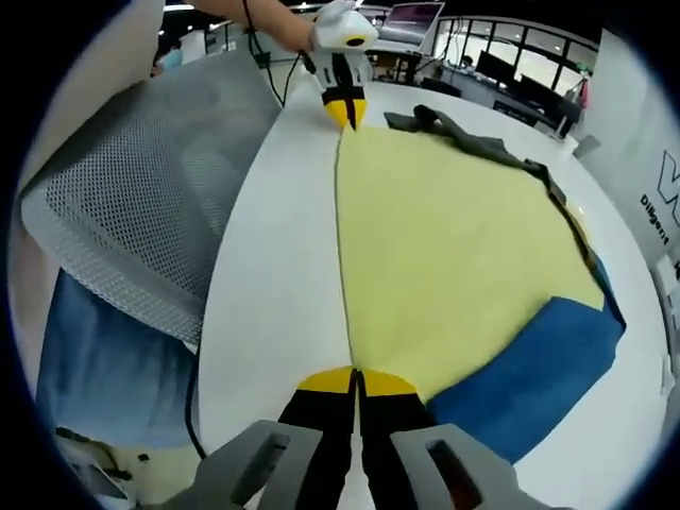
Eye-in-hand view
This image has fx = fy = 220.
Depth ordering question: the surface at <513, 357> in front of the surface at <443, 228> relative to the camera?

Yep.

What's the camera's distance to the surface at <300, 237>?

17 centimetres or so.

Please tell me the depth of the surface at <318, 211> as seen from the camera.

19 centimetres.

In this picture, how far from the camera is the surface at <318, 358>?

Roughly 13 centimetres.

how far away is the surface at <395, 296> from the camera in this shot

Roughly 15 centimetres from the viewpoint.

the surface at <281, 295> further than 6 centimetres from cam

Yep.

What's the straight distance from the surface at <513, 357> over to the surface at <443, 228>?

Around 12 centimetres.

